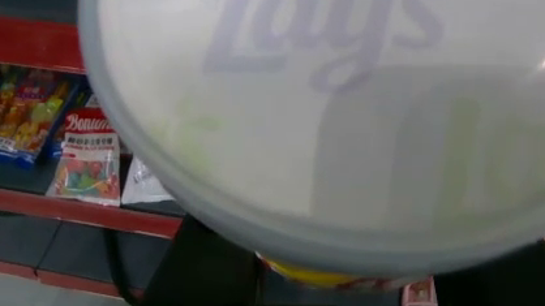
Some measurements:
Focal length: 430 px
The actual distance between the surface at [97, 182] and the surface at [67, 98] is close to 0.188 metres.
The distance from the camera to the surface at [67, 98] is 0.810 metres.
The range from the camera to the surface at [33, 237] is 1.142 metres.
